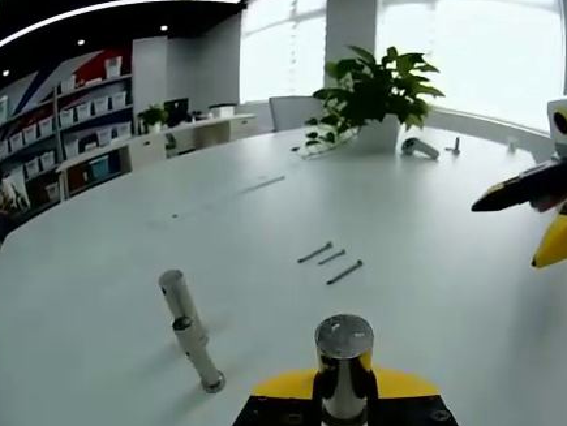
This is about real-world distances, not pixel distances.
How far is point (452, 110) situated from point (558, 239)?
2.421 meters

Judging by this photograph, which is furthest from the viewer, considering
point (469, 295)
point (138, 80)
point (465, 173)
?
point (138, 80)

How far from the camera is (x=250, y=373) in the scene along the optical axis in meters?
0.173

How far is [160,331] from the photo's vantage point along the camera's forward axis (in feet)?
0.705

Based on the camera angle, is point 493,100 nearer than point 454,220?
No

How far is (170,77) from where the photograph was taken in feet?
15.504

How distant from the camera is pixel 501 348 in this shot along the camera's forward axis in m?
0.150

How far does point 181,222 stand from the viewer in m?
0.424

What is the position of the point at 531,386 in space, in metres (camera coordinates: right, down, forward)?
(0.177, 0.125, 0.109)

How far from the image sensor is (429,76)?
2022mm

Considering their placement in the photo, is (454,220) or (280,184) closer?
(454,220)

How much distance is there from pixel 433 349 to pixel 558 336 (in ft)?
0.459

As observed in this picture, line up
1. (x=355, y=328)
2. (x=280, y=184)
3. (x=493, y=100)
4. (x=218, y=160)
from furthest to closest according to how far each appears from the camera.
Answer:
(x=493, y=100)
(x=218, y=160)
(x=280, y=184)
(x=355, y=328)

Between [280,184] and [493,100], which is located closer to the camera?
[280,184]

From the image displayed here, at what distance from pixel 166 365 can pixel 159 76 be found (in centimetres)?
572.1

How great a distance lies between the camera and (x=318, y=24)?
9.021 ft

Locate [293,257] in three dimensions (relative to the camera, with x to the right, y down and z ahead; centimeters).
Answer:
(1.2, 5.0, 30.7)

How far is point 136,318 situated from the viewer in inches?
9.09

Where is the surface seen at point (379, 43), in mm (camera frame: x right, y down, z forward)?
(840, -1720, 2241)

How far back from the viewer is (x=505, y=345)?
0.151 m

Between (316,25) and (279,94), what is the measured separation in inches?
43.09

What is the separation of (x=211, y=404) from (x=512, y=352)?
0.238 meters

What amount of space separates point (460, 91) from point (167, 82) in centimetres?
502.3
